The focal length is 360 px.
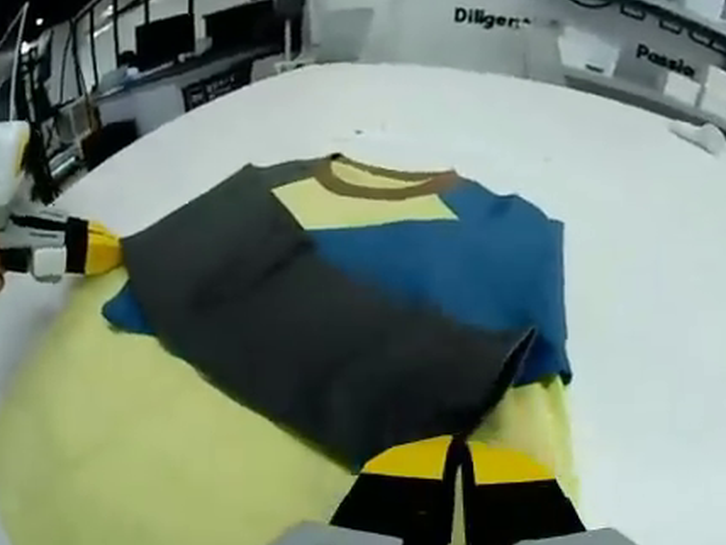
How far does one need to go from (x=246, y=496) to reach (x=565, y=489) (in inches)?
5.08

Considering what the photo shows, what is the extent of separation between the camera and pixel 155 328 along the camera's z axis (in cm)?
19.6

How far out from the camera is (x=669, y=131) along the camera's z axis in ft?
1.68

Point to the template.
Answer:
[306, 318]

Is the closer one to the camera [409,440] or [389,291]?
[409,440]

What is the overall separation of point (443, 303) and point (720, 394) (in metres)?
0.17

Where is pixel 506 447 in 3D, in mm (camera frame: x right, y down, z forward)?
(54, 71, 123)

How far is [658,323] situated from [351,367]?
0.18 m

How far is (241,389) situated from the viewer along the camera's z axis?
161mm

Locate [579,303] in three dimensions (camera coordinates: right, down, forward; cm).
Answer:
(12.7, 1.9, 18.4)

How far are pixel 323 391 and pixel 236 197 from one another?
202mm

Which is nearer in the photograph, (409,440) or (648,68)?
(409,440)

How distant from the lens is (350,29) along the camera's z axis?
6.001 feet

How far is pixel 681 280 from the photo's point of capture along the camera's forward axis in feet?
0.61

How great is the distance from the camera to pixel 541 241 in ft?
0.72

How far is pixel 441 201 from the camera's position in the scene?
0.888 feet

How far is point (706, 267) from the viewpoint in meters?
0.19

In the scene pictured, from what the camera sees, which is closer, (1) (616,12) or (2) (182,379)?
(2) (182,379)
